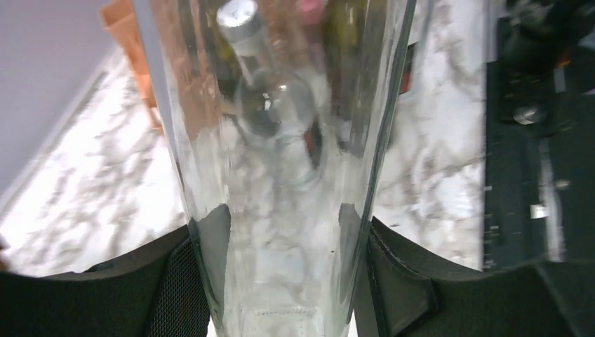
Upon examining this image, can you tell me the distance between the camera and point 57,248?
0.45 m

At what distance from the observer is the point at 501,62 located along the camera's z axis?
0.43 meters

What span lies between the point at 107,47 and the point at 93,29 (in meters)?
0.04

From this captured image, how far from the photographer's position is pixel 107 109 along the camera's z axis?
57.5 cm

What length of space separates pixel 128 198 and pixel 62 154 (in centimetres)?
19.6

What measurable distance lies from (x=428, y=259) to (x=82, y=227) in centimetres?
52.6

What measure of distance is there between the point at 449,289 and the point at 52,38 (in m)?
0.76

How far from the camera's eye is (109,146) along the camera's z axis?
1.730 feet

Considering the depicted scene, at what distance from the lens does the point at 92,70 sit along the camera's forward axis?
0.64 meters

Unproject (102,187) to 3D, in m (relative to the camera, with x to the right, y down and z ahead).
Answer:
(-0.319, 0.025, 0.485)

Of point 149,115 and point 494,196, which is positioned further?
point 149,115

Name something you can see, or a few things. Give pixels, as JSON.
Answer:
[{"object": "glass", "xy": [280, 140]}]

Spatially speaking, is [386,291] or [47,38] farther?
[47,38]

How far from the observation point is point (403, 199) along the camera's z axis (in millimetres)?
374

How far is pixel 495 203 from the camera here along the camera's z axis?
0.35m

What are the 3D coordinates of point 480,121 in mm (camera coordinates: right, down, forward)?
(240, -67, 402)

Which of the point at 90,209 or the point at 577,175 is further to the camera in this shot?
the point at 90,209

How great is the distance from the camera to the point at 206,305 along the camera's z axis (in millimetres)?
105
